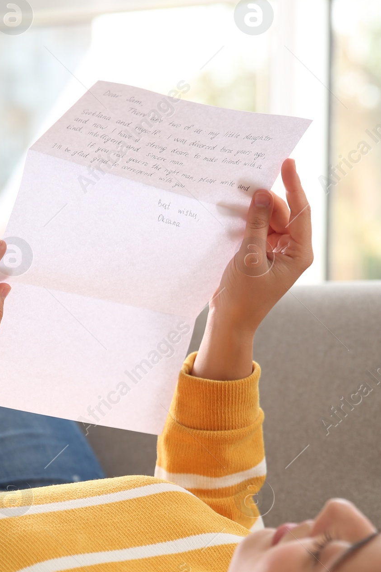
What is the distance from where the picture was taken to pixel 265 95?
86.3 inches

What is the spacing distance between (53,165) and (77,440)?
51cm

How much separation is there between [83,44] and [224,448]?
1653 mm

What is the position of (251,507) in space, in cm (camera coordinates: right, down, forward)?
(7, 25, 98)

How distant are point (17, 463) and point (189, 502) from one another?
0.99 ft

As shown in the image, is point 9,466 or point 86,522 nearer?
point 86,522

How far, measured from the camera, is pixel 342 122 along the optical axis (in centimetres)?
215

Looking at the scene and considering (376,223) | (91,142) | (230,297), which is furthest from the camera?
(376,223)

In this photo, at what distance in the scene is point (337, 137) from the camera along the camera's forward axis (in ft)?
7.08

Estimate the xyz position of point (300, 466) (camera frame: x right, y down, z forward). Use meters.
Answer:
(0.14, 0.24, 1.13)

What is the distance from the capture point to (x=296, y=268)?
3.04 ft

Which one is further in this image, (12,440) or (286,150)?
(12,440)

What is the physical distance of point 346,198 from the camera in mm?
2119

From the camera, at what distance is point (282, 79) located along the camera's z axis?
2.10m

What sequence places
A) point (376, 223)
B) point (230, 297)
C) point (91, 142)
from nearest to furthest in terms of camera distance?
point (91, 142), point (230, 297), point (376, 223)

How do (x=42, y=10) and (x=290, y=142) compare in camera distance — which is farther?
(x=42, y=10)

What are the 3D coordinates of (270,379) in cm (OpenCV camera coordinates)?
(11, 13, 119)

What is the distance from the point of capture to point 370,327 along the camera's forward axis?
1183mm

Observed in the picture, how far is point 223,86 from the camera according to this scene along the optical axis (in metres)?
2.23

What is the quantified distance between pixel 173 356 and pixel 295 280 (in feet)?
0.51

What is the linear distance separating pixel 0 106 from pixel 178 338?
1.71 metres

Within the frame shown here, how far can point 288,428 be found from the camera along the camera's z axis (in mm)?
1158

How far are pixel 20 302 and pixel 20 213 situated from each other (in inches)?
3.4
